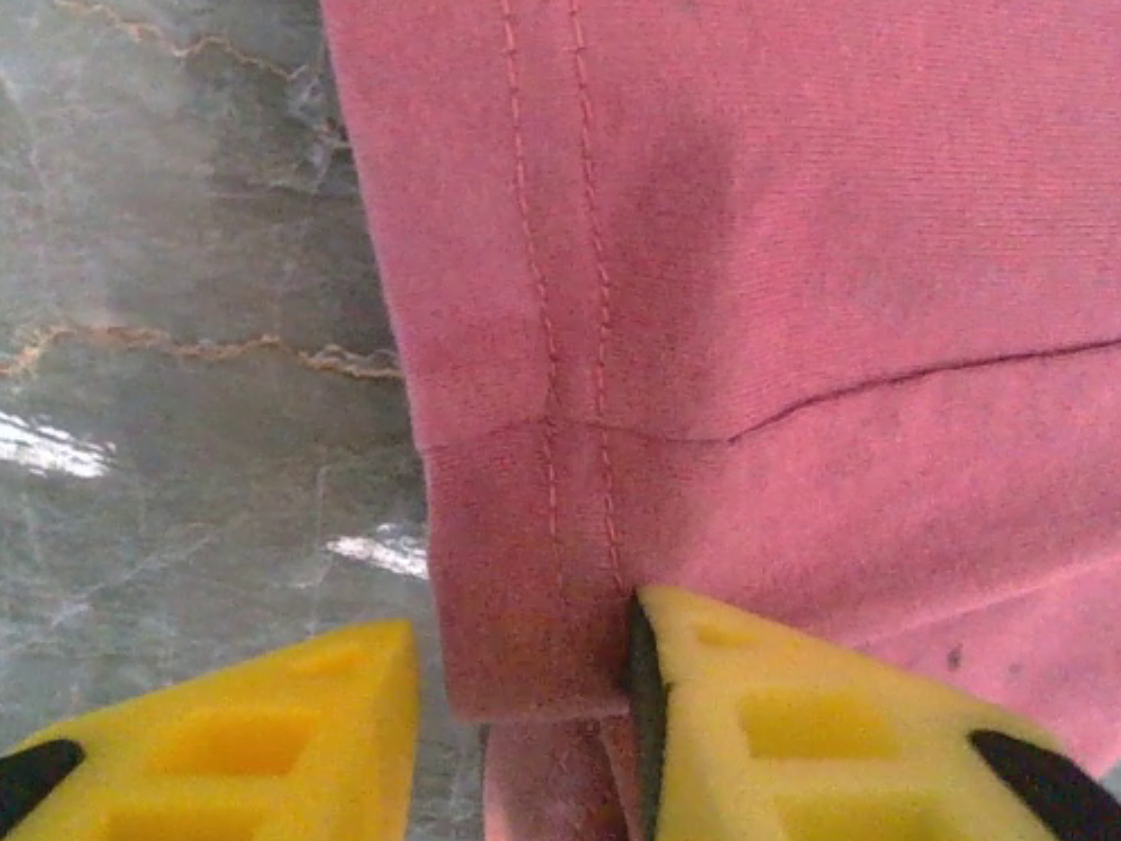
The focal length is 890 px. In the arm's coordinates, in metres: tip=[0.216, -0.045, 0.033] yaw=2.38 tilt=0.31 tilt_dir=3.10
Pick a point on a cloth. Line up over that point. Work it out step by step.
Cloth: at (795, 102)
Where the gripper would land: (520, 635)
Gap right in the picture ≈ 0.028 m
Gap up in the picture ≈ 0.054 m
Picture right, in the arm's axes = (cos(yaw), sin(yaw)) = (cos(2.38), sin(2.38)) = (-0.724, 0.690)
Picture up, in the arm's axes = (-sin(yaw), cos(yaw)) = (-0.690, -0.724)
Move = gap right × picture right + gap up × picture up = 0.028 × (-0.724, 0.690) + 0.054 × (-0.690, -0.724) = (-0.058, -0.020) m
Target = tip + move = (0.216, -0.045) + (-0.058, -0.020) = (0.158, -0.065) m
Length of the move = √((-0.058)² + (-0.020)²) = 0.061 m
Lined up to begin with (within 0.02 m)? 0.061 ≥ 0.02, so no
